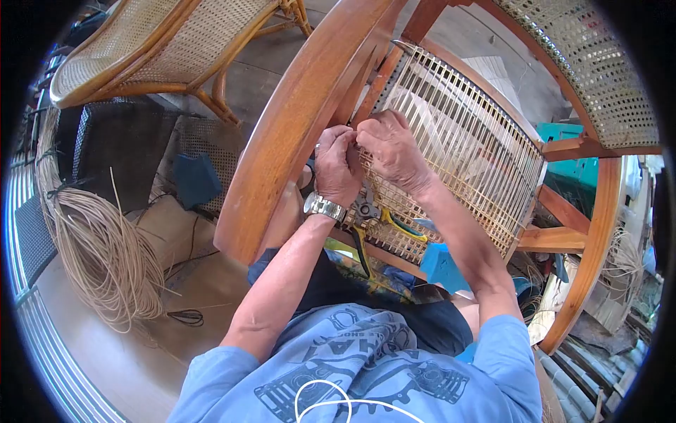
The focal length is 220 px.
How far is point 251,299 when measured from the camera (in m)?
0.287

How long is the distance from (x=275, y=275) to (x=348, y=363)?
16.7 centimetres

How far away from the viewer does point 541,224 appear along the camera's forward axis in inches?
29.69

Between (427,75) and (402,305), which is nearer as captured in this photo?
(427,75)

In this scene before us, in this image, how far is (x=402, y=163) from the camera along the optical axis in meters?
0.299

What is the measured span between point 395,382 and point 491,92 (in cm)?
55.7

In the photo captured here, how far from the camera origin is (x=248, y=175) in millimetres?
126

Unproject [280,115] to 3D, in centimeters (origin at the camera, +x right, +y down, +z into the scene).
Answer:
(-3.6, -6.5, 11.7)

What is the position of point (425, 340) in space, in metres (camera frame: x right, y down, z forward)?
(0.211, 0.289, 0.441)

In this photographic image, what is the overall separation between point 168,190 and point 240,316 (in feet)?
3.168

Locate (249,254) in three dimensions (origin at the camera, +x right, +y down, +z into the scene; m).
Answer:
(-0.061, 0.022, 0.138)

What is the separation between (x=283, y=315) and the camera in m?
0.302

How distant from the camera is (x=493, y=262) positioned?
27.5 centimetres

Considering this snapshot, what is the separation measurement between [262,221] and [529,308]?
1.225m

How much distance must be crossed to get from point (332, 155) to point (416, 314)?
0.426m

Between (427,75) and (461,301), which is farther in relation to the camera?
(461,301)

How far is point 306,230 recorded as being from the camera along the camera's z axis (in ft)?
1.093

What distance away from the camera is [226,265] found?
816 mm

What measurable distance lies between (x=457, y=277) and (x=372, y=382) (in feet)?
0.977

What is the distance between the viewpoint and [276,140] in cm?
12.1
